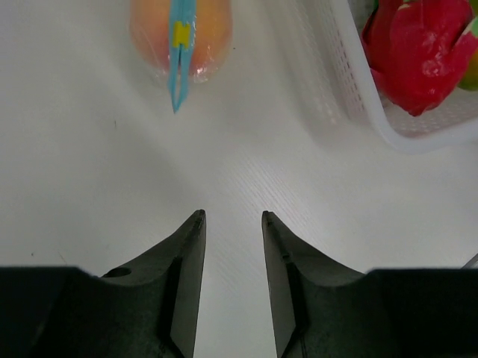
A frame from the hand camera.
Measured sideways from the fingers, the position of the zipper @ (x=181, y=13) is 32 millimeters to the left.
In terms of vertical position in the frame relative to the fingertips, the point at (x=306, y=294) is further down.
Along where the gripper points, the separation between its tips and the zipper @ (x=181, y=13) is 98 millimeters.
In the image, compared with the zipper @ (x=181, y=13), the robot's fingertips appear lower.
